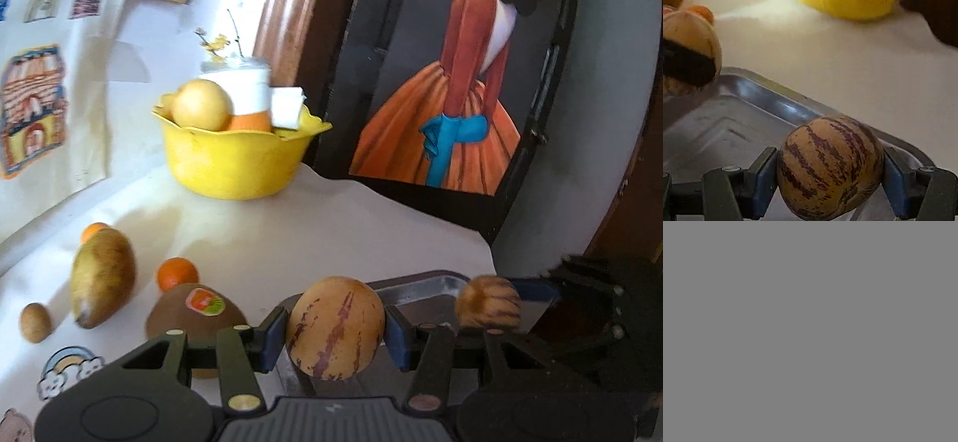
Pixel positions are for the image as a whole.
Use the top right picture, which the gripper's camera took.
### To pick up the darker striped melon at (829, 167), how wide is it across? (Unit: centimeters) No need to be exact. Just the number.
4

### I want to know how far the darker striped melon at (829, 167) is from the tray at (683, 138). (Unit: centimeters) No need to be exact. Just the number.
14

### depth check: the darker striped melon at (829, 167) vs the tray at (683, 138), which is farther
tray

